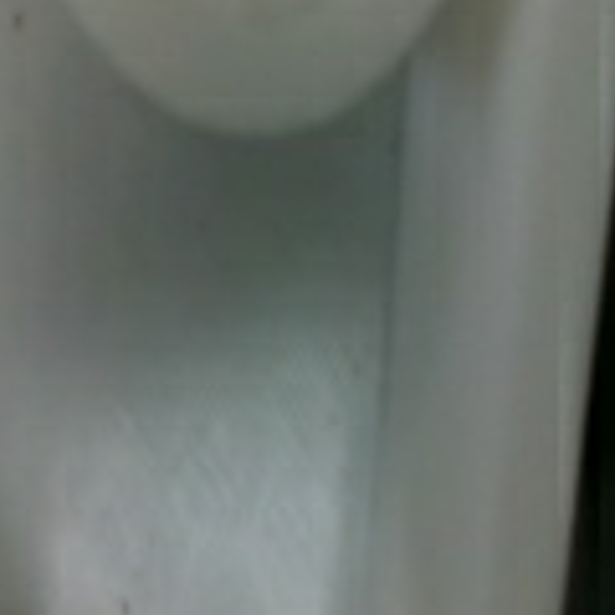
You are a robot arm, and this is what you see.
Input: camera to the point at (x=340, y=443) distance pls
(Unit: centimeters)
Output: Depth: 8.6 cm.
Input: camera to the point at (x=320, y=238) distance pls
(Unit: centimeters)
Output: Depth: 8.2 cm.
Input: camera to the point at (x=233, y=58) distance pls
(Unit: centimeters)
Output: Depth: 7.3 cm.
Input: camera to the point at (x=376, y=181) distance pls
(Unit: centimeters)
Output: Depth: 8.2 cm.
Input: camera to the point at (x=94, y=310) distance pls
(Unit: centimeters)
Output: Depth: 7.9 cm.
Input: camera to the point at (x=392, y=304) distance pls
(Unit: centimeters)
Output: Depth: 8.5 cm.
